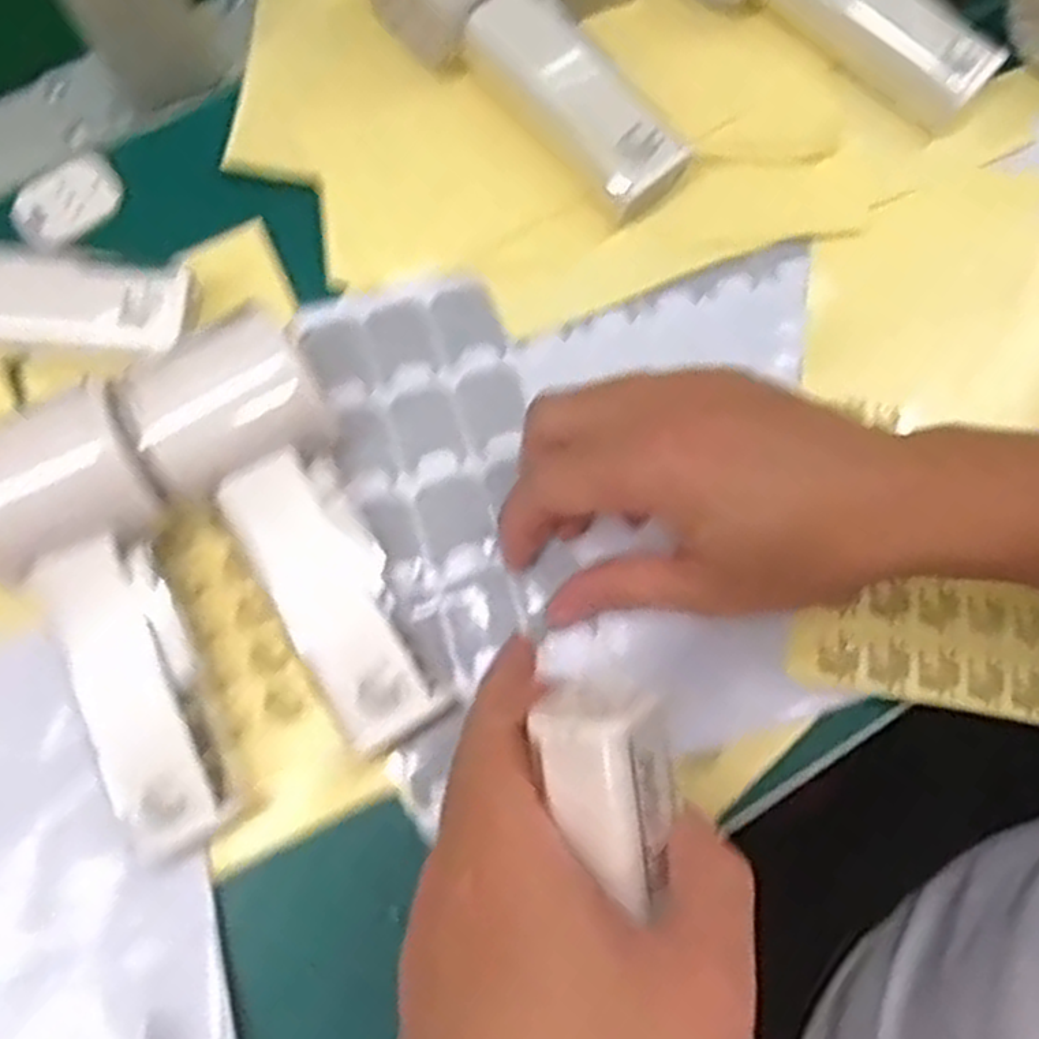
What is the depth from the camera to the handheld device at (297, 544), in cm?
35.3
